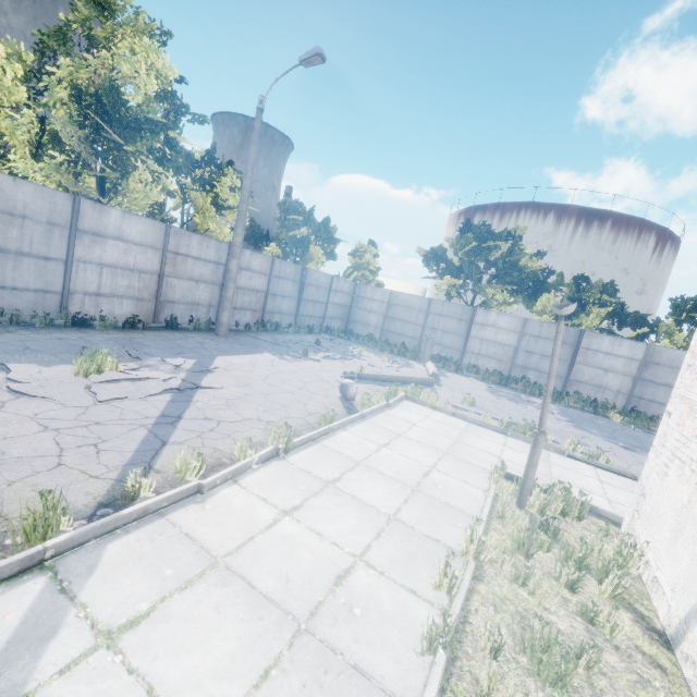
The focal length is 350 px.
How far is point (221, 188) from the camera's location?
779 inches

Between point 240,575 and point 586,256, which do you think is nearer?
point 240,575

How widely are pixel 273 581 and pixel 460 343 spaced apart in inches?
816

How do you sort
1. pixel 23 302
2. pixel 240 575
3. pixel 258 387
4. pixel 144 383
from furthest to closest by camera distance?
pixel 23 302 → pixel 258 387 → pixel 144 383 → pixel 240 575

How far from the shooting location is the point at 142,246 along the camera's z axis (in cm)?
1201

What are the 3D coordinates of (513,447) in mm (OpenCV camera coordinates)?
(4080, 2437, 8617)

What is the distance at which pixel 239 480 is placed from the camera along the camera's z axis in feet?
15.3

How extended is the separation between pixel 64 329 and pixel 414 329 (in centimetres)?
1865

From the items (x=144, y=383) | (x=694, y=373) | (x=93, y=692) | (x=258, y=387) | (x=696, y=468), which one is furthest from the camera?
(x=258, y=387)

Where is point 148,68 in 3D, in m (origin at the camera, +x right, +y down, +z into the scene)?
(-7.04, -9.88, 12.27)

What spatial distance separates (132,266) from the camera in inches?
468

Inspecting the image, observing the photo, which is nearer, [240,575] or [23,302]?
[240,575]

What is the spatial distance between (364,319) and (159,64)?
17.3 m

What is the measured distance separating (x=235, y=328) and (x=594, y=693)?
608 inches

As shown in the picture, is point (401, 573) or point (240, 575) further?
point (401, 573)

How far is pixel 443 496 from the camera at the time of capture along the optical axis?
5.49 meters

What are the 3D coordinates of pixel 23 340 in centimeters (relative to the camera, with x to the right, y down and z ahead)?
(-767, -19, 822)

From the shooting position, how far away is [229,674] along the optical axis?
2.42 meters

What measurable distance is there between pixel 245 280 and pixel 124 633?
1528cm

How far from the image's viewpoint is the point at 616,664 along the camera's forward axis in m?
3.19

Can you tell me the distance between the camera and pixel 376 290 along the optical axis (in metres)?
25.0

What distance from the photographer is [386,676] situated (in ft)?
8.64

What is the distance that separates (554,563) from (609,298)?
25.5 meters
